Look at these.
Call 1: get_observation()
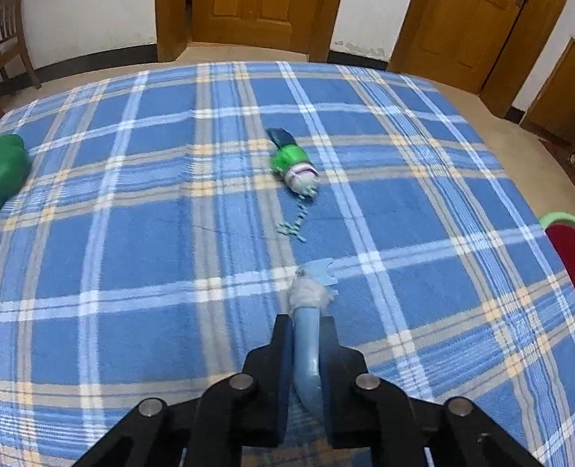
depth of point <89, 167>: 18 cm
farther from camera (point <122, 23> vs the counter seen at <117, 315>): Point <122, 23>
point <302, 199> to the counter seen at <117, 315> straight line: 12 cm
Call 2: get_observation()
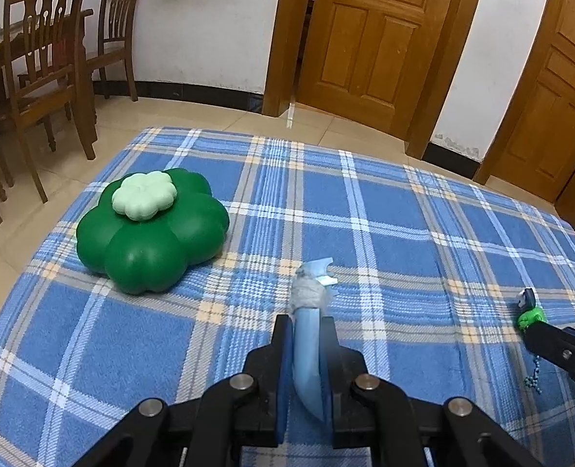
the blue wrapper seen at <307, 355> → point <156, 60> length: 215 cm
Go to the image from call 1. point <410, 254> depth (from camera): 16 cm
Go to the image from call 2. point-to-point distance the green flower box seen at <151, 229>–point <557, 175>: 244 cm
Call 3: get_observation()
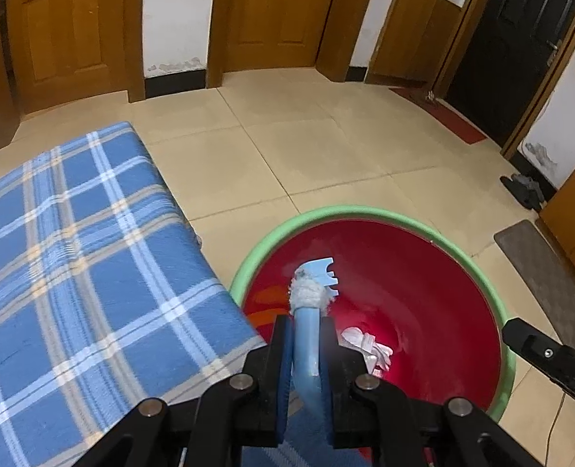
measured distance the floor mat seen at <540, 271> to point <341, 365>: 153 cm
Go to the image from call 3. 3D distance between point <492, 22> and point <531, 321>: 227 cm
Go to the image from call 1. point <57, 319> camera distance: 12 cm
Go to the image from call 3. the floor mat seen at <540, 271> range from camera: 103 cm
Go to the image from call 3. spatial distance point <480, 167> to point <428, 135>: 39 cm
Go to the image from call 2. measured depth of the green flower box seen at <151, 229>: 15 cm
